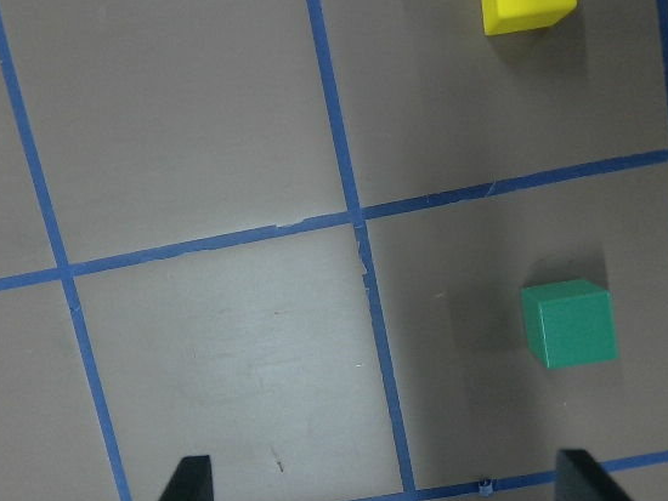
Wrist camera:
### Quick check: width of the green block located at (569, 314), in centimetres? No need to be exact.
6 centimetres, roughly.

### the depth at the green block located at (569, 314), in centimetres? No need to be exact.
The depth is 39 centimetres.

